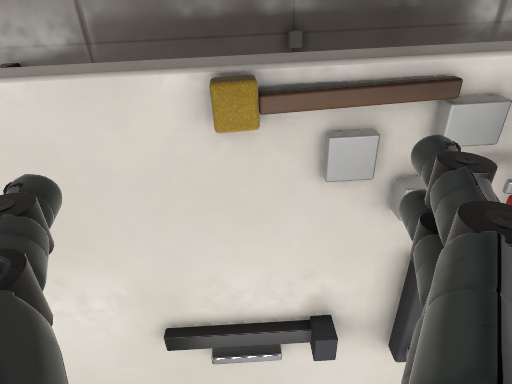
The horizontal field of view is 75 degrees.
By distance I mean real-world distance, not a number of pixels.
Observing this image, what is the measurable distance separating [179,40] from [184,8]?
85mm

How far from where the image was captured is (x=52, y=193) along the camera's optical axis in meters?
0.119

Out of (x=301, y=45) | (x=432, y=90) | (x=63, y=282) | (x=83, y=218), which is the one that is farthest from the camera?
(x=301, y=45)

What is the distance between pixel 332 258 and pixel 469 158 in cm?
32.0

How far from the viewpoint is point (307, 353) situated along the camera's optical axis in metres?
0.502

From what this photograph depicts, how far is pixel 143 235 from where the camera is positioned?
376 mm

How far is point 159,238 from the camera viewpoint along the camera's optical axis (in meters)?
0.380

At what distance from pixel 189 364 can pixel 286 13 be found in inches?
35.59

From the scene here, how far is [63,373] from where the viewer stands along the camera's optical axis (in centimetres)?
6.2

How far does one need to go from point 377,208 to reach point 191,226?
209mm

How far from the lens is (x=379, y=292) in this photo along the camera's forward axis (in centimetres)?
44.0

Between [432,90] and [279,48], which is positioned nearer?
[432,90]

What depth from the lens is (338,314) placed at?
459 mm

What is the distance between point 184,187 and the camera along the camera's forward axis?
1.138ft

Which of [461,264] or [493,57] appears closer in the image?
[461,264]

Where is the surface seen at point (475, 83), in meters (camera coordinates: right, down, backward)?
(0.201, -0.099, -0.303)

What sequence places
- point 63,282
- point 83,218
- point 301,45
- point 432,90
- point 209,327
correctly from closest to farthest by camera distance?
point 432,90 < point 83,218 < point 63,282 < point 209,327 < point 301,45

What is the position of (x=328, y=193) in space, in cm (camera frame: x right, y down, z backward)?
(7.8, 0.2, -35.8)

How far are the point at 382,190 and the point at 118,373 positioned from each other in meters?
0.471

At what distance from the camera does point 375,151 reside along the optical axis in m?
0.319

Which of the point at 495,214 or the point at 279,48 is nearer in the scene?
the point at 495,214

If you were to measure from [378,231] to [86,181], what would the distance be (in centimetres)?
32.5

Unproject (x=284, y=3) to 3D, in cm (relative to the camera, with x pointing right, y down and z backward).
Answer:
(8.0, -52.8, -92.8)
